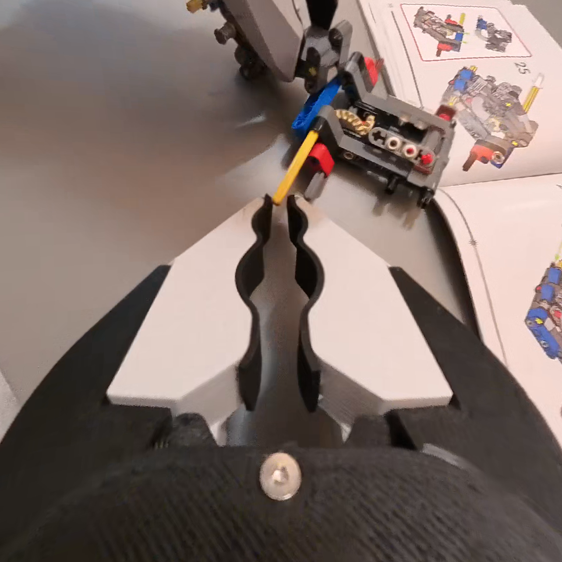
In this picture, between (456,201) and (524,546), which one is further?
(456,201)

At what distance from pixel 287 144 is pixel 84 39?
0.396ft

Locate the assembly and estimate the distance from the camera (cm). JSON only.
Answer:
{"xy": [383, 133], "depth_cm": 15.2}

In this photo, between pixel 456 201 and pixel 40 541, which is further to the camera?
pixel 456 201

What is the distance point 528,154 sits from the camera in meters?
0.173

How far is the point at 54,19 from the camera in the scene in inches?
6.59

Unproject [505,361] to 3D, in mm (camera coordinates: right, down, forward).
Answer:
(96, 32, 159)

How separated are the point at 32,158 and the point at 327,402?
0.539 ft

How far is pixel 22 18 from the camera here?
165 mm

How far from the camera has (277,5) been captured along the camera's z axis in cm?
10.9

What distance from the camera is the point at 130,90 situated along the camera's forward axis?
0.166 meters

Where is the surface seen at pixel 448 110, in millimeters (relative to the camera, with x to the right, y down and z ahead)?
(81, -84, 159)

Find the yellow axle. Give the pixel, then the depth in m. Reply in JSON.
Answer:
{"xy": [298, 162], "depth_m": 0.143}

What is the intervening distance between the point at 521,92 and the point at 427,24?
2.77 inches

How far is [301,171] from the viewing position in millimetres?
169

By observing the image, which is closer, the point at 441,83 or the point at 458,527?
the point at 458,527

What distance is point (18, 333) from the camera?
0.139 metres

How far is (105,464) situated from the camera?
2.32 inches

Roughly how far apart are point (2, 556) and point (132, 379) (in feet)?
0.088
